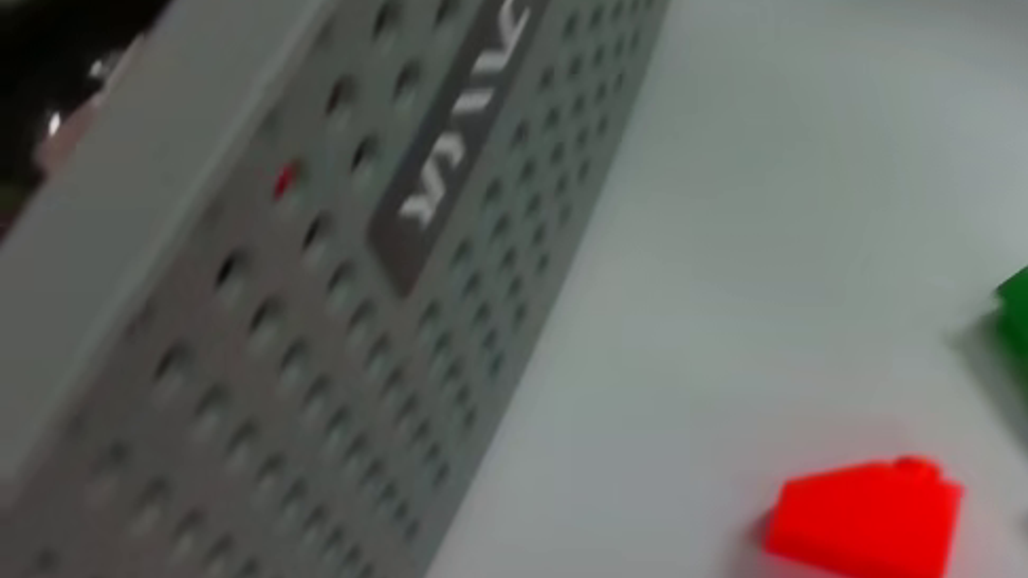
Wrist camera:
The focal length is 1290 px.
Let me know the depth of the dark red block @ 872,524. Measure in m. 0.231 m from the camera.
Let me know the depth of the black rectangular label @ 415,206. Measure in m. 0.153 m from the camera.
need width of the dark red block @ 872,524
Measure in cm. Something like 2.2 cm.
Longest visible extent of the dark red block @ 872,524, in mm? About 31 mm, I think.
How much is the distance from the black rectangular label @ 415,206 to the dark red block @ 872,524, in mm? Around 114 mm.
